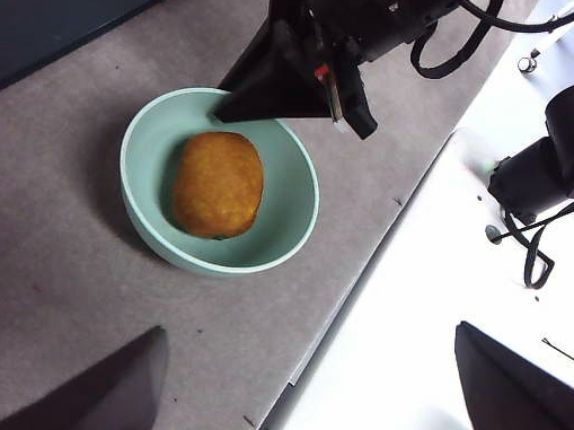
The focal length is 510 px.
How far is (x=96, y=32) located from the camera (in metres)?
0.360

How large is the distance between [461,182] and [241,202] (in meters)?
0.257

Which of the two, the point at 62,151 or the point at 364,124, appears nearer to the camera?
the point at 364,124

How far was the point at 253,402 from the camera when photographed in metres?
0.310

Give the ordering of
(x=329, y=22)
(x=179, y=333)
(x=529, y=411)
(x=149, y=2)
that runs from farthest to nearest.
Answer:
(x=149, y=2), (x=179, y=333), (x=329, y=22), (x=529, y=411)

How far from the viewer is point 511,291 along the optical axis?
454 mm

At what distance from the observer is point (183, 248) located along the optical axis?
32.7 cm

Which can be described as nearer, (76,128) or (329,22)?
(329,22)

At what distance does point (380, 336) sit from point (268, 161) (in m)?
0.151

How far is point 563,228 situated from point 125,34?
458 mm

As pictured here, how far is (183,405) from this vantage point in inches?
11.51

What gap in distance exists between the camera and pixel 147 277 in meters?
0.312

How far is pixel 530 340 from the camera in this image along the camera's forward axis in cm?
44.1

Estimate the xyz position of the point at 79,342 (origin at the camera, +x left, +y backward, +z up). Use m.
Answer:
(0.111, -0.282, -0.068)

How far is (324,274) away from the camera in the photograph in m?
0.371

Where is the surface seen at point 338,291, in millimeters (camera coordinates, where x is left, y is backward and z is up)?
(-38, -371, -56)

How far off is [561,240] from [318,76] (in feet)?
1.206

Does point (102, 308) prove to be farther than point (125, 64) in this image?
No

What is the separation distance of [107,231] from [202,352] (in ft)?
0.300

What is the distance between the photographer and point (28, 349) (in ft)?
0.885

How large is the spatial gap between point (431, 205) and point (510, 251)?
0.095 metres

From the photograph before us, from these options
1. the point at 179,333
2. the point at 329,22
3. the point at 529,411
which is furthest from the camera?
the point at 179,333

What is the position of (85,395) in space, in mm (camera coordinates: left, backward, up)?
(35, -91, -31)
